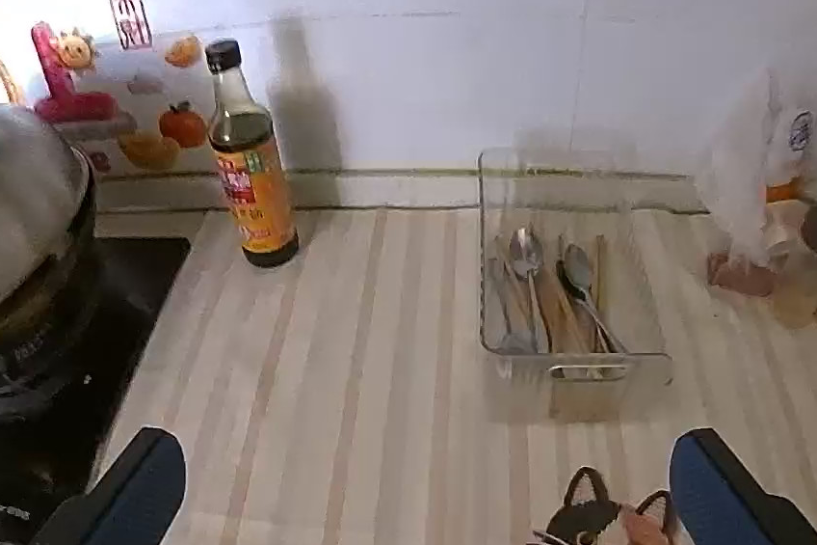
(1) If this photo were mirrored left to right, would the dark sauce bottle at <251, 160> end up on the right half?
Solution: Yes.
(2) Suppose the robot wants the dark sauce bottle at <251, 160> to leave its view as fast as possible. Should it rotate the camera left or right?
Solution: Right.
